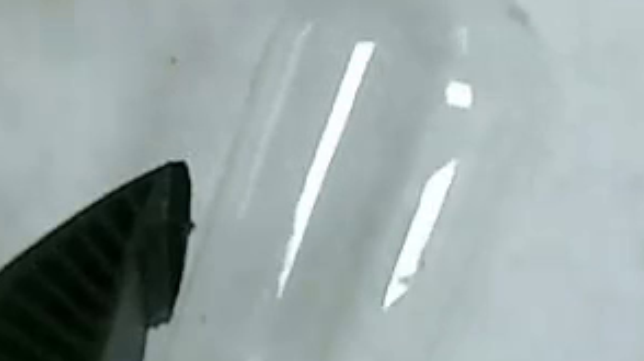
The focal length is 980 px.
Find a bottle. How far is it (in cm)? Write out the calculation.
Pixel: (388, 134)
Endpoints: (220, 192), (475, 290)
Span in the image = √((475 - 220)² + (290 - 192)²) = 273 px
True span ≈ 5.0 cm
Distance = focal length · true span / span in the image = 980 · 5.0 / 273 = 17.9 cm
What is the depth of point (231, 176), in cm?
16.7
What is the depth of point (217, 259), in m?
0.17
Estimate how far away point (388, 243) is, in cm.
17.4
